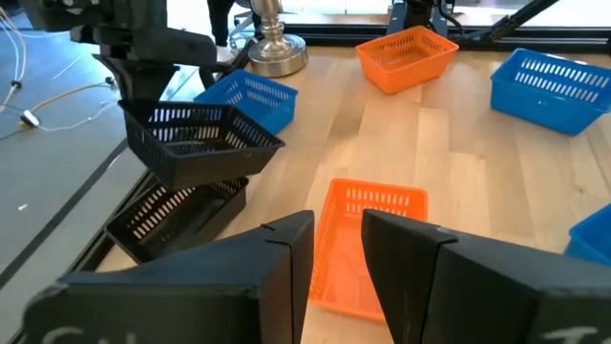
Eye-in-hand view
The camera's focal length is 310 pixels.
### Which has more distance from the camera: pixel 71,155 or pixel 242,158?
Pixel 71,155.

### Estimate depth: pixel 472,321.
4.7 cm.

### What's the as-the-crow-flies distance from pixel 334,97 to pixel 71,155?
197.5 cm.

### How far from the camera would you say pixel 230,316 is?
3.5 cm.

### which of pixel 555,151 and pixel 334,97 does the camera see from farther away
Pixel 334,97.

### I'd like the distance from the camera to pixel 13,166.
185.6 cm.

